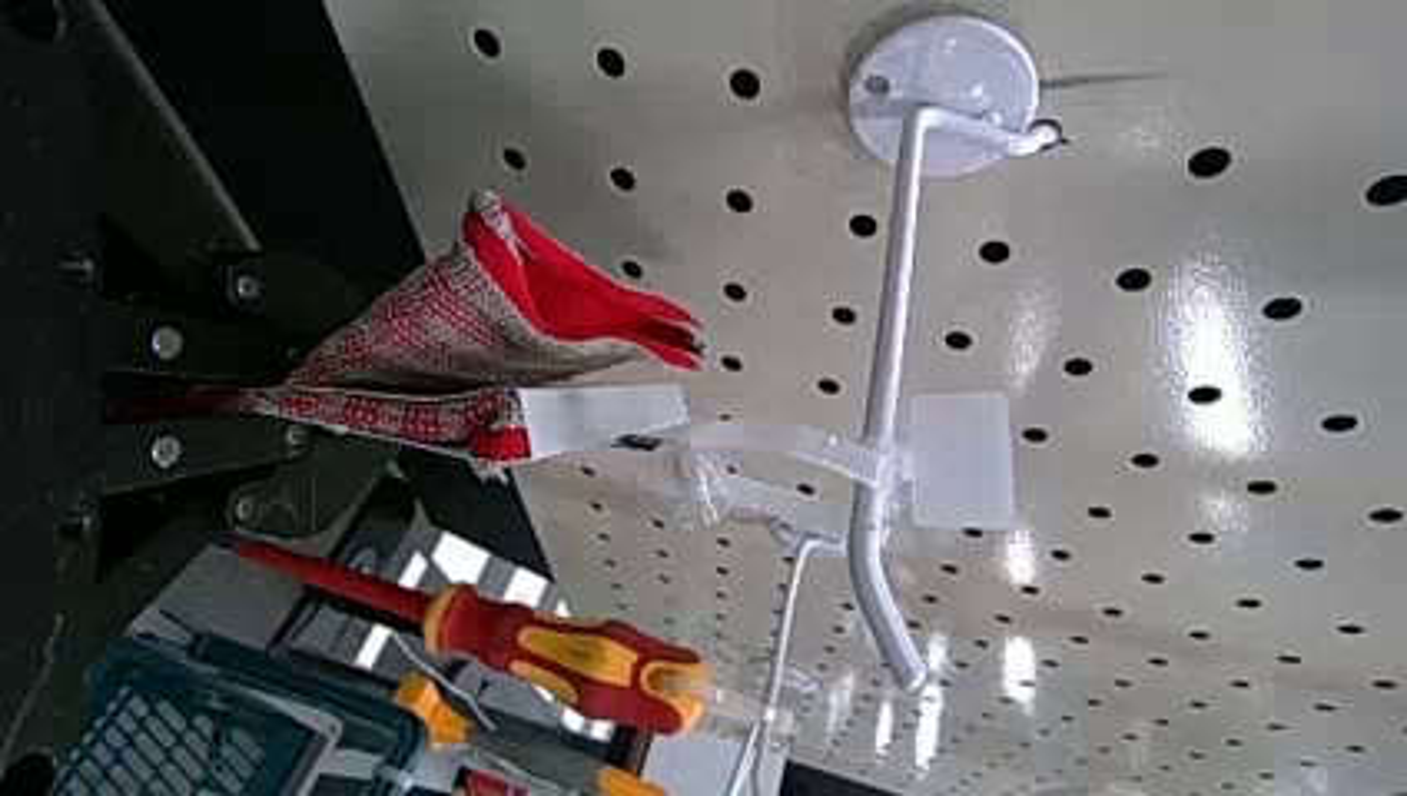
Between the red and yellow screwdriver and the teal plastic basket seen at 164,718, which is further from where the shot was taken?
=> teal plastic basket
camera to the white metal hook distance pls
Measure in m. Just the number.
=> 0.135
